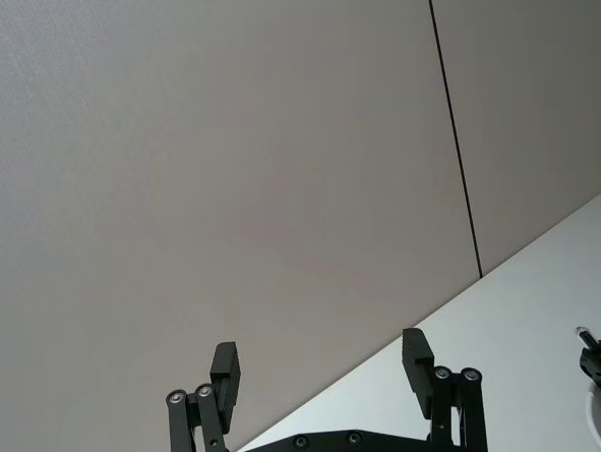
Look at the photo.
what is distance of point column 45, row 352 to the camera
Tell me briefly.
29.1 cm, roughly.
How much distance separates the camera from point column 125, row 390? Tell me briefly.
Estimated at 32.2 cm.
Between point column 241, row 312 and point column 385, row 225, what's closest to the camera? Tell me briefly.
point column 241, row 312
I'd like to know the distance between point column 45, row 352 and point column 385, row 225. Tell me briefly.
Roughly 31.8 cm.
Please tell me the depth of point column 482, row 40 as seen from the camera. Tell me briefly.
Maybe 44.6 cm.
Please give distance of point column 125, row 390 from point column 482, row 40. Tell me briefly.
approx 50.3 cm
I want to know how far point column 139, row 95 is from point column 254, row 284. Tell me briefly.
Close to 18.1 cm.
